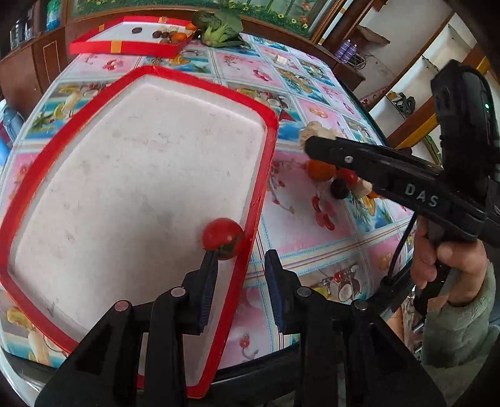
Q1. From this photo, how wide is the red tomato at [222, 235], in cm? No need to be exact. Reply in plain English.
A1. I'd estimate 3 cm.

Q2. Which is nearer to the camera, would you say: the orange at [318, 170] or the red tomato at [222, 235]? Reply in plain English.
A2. The red tomato, it seems.

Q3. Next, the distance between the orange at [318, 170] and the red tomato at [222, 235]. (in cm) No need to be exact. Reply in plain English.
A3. 15 cm or so.

